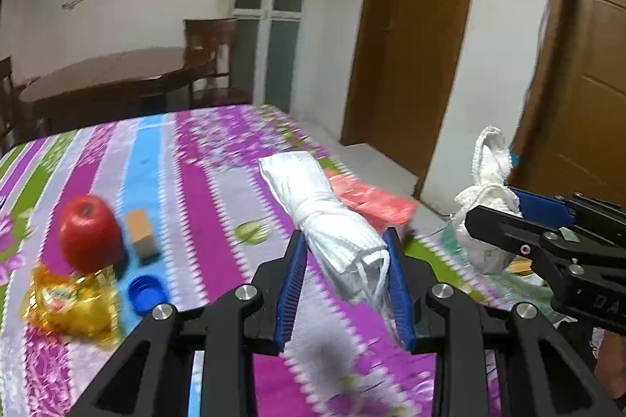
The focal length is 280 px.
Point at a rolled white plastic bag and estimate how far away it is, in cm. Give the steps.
Pixel: (328, 216)
Endpoints: (313, 253), (364, 218)
Size in pixels = √((364 − 313)² + (253 − 218)²) = 62 px
Real size ≈ 2.5 cm
Depth = focal length × real size / size in pixels = 280 × 2.5 / 62 = 11.3 cm
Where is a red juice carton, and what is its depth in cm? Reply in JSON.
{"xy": [374, 206], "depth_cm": 30.9}
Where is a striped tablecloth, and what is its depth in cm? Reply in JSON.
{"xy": [205, 208], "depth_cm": 31.4}
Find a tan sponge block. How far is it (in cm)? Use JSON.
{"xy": [140, 238], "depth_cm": 21.2}
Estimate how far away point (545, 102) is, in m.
1.120
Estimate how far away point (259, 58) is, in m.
2.247
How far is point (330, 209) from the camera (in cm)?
11.9
